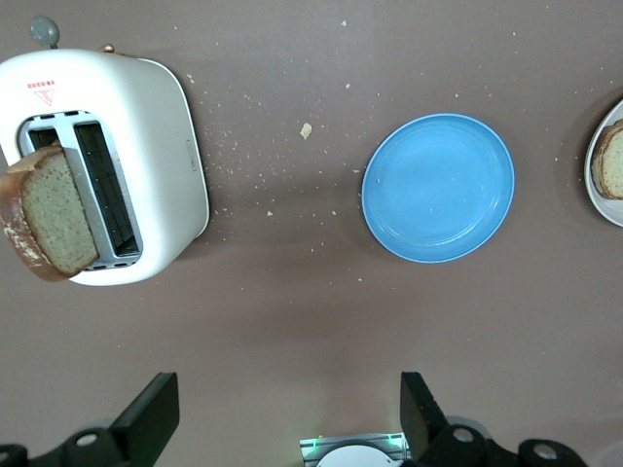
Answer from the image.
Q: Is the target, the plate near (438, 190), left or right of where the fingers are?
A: Right
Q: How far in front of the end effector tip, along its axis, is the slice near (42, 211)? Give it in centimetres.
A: 14.5 centimetres
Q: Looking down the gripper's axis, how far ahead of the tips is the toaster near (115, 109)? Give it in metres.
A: 0.176 metres
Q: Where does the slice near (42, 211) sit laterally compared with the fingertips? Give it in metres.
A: Left: 0.211 metres
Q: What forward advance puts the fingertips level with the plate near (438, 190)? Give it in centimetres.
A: 35.2 centimetres
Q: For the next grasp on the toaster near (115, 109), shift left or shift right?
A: Left
